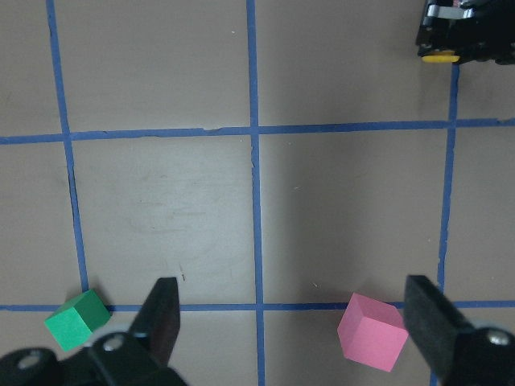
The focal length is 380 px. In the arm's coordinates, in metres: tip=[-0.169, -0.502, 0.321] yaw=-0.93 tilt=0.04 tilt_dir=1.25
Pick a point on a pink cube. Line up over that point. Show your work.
Pink cube: pixel (372, 334)
Going straight down, the gripper lands at: (284, 178)
Gap right in the image ~ 0.103 m
Gap up in the image ~ -0.179 m
Image right, in the arm's axes = (cos(yaw), sin(yaw)) = (cos(-0.93), sin(-0.93)) = (0.598, -0.802)
Image up, in the arm's axes = (-sin(yaw), cos(yaw)) = (0.802, 0.598)
Move = gap right * image right + gap up * image up = 0.103 * (0.598, -0.802) + (-0.179) * (0.802, 0.598) = (-0.082, -0.190) m
Target = tip + move = (-0.169, -0.502) + (-0.082, -0.190) = (-0.251, -0.692) m
Distance to move = sqrt((-0.082)**2 + (-0.190)**2) = 0.207 m
Lined up before the move (within 0.02 m)? 0.207 >= 0.02, so no
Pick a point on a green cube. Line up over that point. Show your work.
Green cube: pixel (83, 314)
Going straight down, the gripper lands at: (284, 178)
Gap right in the image ~ -0.255 m
Gap up in the image ~ -0.165 m
Image right, in the arm's axes = (cos(yaw), sin(yaw)) = (cos(-0.93), sin(-0.93)) = (0.598, -0.802)
Image up, in the arm's axes = (-sin(yaw), cos(yaw)) = (0.802, 0.598)
Move = gap right * image right + gap up * image up = -0.255 * (0.598, -0.802) + (-0.165) * (0.802, 0.598) = (-0.285, 0.106) m
Target = tip + move = (-0.169, -0.502) + (-0.285, 0.106) = (-0.454, -0.396) m
Distance to move = sqrt((-0.285)**2 + 0.106**2) = 0.304 m
Lined up before the move (within 0.02 m)? 0.304 >= 0.02, so no
